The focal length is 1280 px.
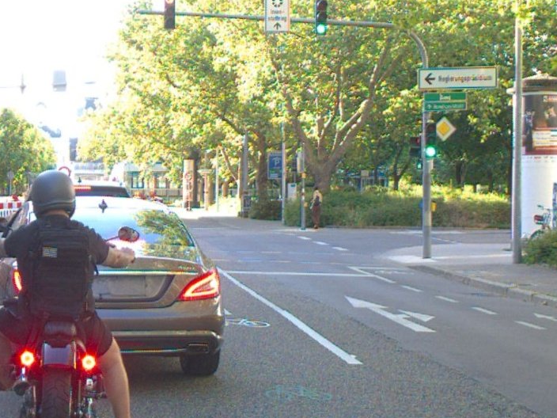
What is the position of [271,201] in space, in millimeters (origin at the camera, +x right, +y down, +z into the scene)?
(-411, -384, 72127)

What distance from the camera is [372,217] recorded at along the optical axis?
54025mm

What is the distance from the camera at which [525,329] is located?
50.5ft

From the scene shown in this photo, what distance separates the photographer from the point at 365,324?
15.4 m

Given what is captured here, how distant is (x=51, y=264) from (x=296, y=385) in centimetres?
371

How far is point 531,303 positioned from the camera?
19.6 m

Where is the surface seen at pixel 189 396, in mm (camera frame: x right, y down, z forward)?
(-663, 1331, 9529)

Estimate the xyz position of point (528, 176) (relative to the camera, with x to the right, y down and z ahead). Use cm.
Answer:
(624, -79, 3333)

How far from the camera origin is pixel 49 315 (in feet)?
22.9

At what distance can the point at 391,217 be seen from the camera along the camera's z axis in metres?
53.8

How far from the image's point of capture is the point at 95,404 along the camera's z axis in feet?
25.2

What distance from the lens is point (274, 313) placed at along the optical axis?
16159mm

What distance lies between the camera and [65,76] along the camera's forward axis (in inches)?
2017
